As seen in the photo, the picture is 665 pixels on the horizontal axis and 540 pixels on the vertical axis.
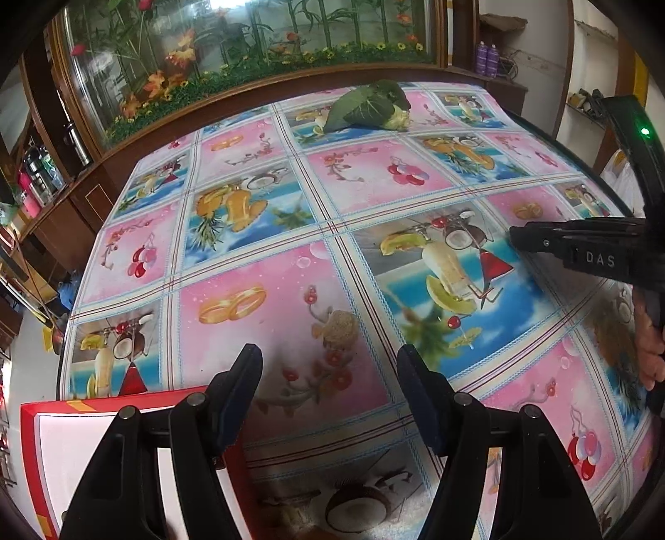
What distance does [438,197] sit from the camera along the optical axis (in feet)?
0.708

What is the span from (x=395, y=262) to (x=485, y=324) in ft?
0.254

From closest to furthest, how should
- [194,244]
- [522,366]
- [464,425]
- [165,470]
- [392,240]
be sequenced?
[464,425]
[165,470]
[522,366]
[392,240]
[194,244]

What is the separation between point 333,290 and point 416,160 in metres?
0.194

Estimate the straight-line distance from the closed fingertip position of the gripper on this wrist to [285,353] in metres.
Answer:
0.034

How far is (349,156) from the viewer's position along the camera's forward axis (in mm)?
274

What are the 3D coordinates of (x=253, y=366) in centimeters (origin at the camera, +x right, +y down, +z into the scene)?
(-3.3, 3.7, 10.3)

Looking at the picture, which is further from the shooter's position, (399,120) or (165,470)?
(399,120)

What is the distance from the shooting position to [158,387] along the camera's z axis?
14.0 cm

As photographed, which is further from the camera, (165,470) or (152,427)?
(165,470)

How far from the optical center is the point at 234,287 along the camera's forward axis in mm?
182

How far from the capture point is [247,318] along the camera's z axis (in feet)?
0.545

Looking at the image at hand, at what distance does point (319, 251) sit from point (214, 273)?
0.285 feet

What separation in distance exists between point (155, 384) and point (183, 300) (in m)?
0.071

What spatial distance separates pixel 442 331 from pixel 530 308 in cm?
7.7

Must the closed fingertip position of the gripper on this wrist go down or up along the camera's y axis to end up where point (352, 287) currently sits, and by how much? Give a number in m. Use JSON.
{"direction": "up", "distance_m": 0.031}

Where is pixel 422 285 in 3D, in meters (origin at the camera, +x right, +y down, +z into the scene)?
(0.063, 0.003, 0.167)

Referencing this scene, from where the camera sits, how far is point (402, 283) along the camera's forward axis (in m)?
0.169

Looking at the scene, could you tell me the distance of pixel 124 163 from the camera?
82.8cm

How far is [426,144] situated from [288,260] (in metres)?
0.246

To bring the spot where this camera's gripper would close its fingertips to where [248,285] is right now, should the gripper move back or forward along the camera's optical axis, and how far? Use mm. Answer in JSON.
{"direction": "forward", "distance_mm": 51}

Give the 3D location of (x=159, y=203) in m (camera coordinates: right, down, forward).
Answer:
(-0.225, -0.102, 0.273)

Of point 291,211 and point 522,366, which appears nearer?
point 522,366

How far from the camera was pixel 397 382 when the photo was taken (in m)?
0.133

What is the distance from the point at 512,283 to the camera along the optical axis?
0.517 feet

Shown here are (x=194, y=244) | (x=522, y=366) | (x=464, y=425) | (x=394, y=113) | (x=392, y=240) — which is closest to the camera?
(x=464, y=425)

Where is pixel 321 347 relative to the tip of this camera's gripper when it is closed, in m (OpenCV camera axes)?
(-0.005, 0.005, 0.019)
